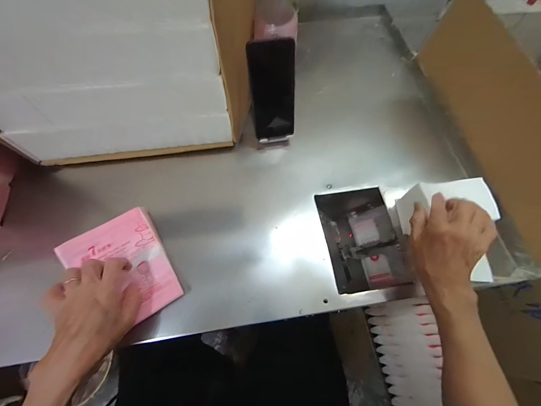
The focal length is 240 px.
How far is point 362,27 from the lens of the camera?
0.632 metres

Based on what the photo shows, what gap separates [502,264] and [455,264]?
0.600 ft

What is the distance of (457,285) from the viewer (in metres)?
0.299

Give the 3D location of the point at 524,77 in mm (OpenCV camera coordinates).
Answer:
(376, -186, 352)

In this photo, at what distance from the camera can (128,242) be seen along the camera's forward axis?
37.8cm

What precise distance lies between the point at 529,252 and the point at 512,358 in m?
0.320

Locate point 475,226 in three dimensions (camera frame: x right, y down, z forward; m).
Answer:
(0.269, 0.031, 0.312)

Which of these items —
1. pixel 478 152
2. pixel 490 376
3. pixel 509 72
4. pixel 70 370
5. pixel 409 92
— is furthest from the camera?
pixel 409 92

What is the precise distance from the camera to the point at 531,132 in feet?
1.164

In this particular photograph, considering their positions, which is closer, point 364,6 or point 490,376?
point 490,376

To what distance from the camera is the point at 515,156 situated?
14.92 inches

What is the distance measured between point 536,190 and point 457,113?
0.188m

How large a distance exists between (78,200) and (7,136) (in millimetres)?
191

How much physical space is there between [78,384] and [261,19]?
54.9cm

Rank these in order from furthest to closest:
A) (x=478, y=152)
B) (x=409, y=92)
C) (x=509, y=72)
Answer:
(x=409, y=92) → (x=478, y=152) → (x=509, y=72)

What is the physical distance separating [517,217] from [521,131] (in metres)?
0.136

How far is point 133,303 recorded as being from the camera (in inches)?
12.27

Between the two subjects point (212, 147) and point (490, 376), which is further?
point (212, 147)

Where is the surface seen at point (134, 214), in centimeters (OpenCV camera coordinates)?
(-22.1, 1.8, 38.6)

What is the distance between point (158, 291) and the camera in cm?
34.4

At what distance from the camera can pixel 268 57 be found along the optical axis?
1.216 feet

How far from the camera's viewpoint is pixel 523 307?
1.606 ft

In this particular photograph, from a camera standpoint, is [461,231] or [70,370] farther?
[461,231]
